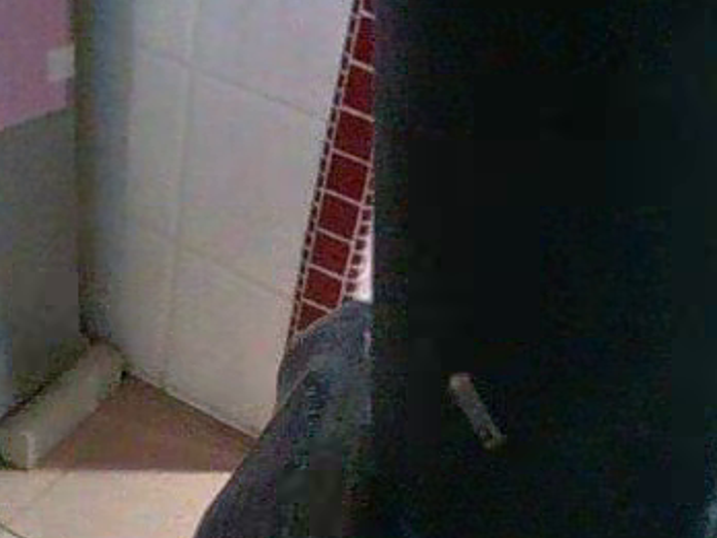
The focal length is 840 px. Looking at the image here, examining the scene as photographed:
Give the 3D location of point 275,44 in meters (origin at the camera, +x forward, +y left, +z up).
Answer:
(0.887, 0.086, 0.233)

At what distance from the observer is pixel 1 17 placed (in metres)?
0.783

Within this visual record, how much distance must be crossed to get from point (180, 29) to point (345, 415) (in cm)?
93.5

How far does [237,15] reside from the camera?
89.5cm

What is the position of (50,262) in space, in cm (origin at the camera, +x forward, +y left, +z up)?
(99.3, 35.5, 0.7)

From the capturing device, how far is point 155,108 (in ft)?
3.287

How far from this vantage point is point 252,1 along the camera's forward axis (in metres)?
0.880

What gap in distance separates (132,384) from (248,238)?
1.124 ft

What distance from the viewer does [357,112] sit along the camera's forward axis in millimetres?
869

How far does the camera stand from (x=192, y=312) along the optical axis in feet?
3.671

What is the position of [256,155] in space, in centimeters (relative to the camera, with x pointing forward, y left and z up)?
(95.8, 11.3, 12.7)

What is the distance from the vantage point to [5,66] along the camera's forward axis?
80.9 cm

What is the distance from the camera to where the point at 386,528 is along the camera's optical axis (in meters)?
0.060

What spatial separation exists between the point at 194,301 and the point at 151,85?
11.13 inches

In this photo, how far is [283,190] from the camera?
960mm
